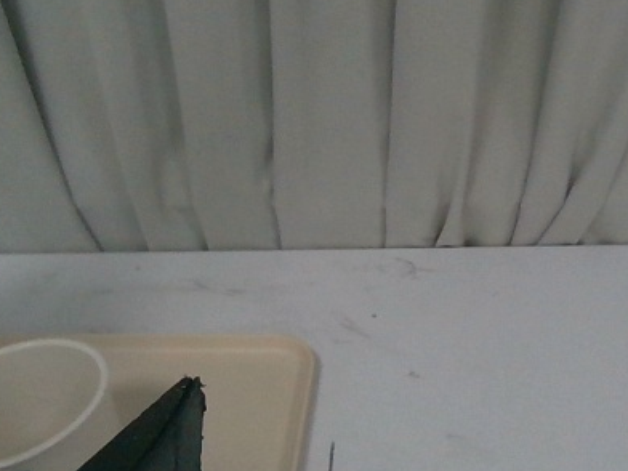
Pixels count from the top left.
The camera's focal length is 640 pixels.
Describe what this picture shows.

A pale table in front of a grey curtain has a beige tray and a round translucent container at the lower left, with a dark gripper tip in view.

Give me the range from the camera to the point at (260, 455).

roughly 430 millimeters

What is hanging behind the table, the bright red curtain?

The curtain is grey, not red.

Distance between the spot at pixel (37, 298) and the spot at pixel (4, 342) please

roughly 69 millimeters

I want to know how far the point at (260, 455) is from the spot at pixel (550, 269).

roughly 328 millimeters

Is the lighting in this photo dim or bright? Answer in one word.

Dim

